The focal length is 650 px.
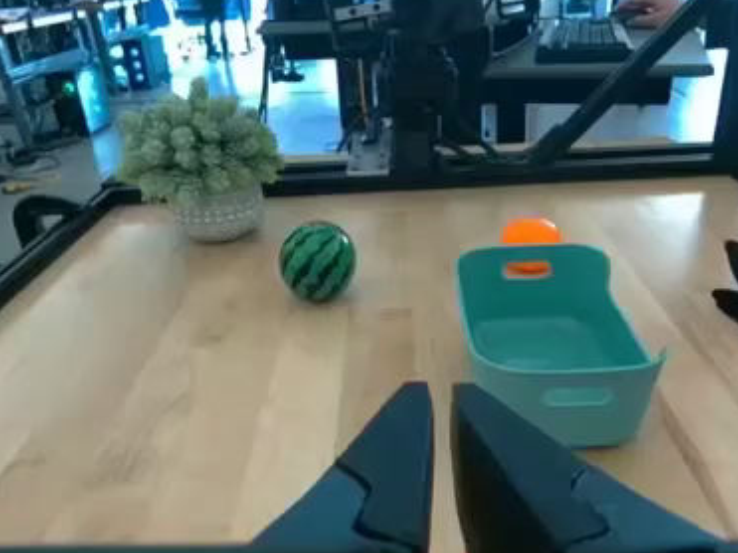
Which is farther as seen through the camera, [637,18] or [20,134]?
[20,134]

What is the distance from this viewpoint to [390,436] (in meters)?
0.083

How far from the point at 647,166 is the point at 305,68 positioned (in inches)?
30.53

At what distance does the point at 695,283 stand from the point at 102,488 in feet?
1.470

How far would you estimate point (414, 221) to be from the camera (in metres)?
0.661

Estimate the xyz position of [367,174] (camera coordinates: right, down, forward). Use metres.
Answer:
(-0.002, -0.119, 0.763)

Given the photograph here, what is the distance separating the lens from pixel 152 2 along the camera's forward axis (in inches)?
185.58

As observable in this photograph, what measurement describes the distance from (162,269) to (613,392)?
427mm

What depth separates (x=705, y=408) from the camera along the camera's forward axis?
1.202ft

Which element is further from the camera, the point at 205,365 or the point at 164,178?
the point at 164,178

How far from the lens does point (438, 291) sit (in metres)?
0.522

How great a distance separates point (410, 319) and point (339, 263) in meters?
0.070

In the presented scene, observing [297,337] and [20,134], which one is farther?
[20,134]

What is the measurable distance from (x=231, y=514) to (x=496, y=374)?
15.0cm

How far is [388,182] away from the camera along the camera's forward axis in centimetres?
75.8

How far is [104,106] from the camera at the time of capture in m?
4.616

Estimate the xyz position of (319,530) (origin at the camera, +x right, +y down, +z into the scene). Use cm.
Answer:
(-0.5, 2.4, 6.0)

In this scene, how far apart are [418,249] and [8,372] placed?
0.345 m

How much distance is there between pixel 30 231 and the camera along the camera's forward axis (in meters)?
0.704

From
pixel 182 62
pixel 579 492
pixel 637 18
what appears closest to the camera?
pixel 579 492

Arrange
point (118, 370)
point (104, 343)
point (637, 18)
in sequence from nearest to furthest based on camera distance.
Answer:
point (118, 370)
point (104, 343)
point (637, 18)

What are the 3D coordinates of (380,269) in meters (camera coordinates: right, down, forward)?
(0.011, -0.005, 0.568)

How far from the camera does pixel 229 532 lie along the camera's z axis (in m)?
0.311
